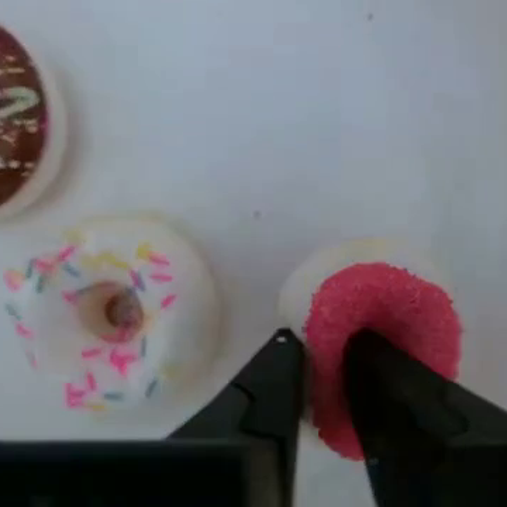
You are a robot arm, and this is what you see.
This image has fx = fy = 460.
Query: If you cropped inward from the left edge of this photo, which would be cut off first, the small red donut at (395, 338) or the small white sprinkled donut at (110, 310)?
Result: the small white sprinkled donut
Query: To list the small white sprinkled donut at (110, 310) ahead of the small red donut at (395, 338) when naming things across the image from one edge to the other, which edge, right or left, do you begin at?
Result: left
